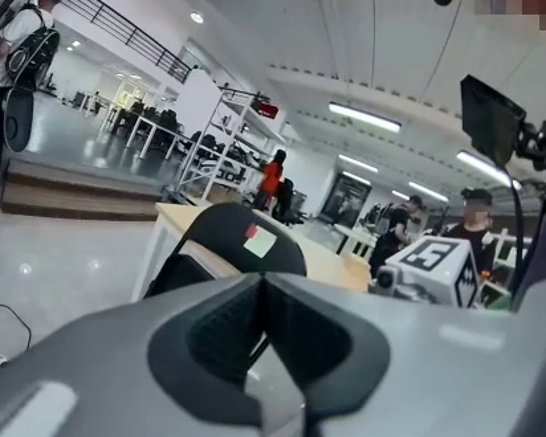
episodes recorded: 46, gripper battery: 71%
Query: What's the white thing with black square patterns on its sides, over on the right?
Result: A box with fiducial markers
Query: Now find how far the chair at pixel column 224, row 241 is from the spot at column 271, row 33. [meters] A rough figure will do. Just the number.
Result: 3.0
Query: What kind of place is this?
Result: A large open-plan workspace or lab
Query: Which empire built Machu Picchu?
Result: The Inca Empire
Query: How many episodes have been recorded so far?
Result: 46 episodes have been recorded so far.
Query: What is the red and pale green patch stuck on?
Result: It's on the back of the black chair by the wooden table.
Query: Depth reading at the chair at pixel column 224, row 241, in meters? A rough figure will do. Just the number.
Result: 0.7
